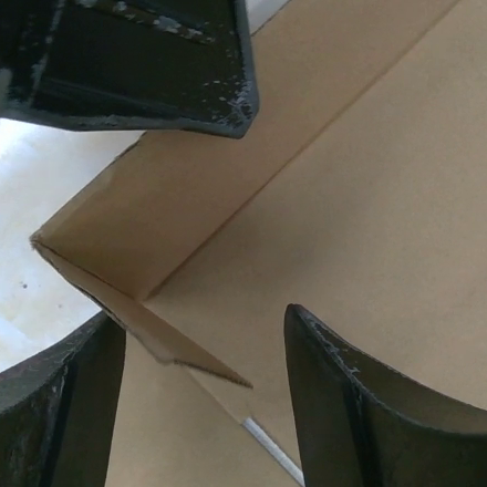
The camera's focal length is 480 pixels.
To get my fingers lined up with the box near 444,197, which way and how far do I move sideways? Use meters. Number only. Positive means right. 0.092
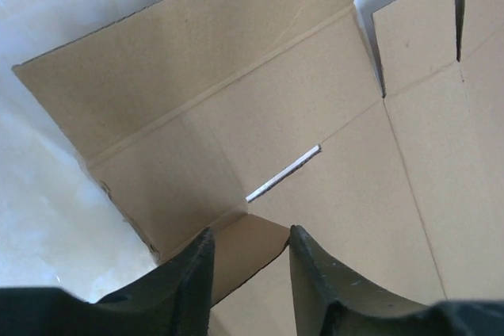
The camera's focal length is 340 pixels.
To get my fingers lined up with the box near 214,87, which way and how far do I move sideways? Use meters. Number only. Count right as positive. -0.020
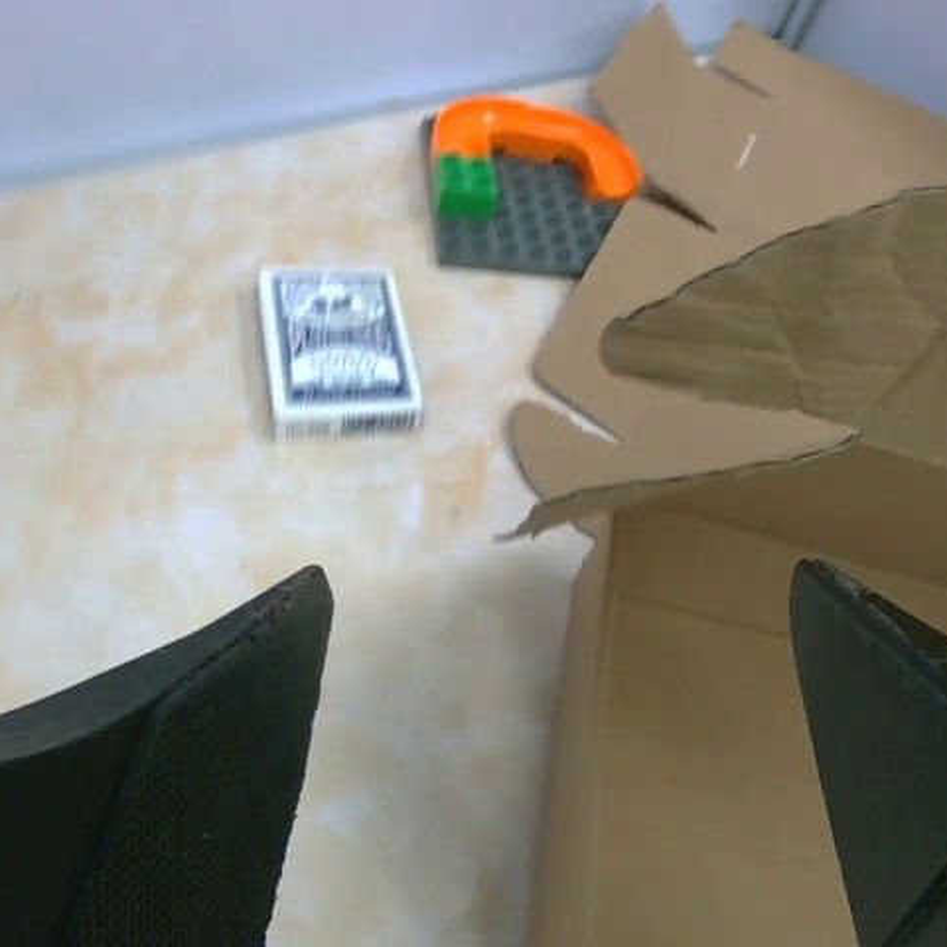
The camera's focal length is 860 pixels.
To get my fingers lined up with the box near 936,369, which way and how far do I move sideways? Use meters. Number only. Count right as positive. 0.060
